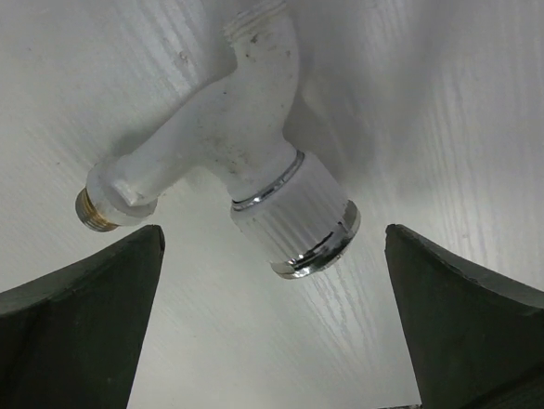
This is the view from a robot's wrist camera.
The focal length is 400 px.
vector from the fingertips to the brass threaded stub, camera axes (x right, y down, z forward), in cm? [-6.8, -0.4, 0.3]
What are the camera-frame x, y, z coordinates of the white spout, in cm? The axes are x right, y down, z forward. [0.6, 0.9, 12.7]
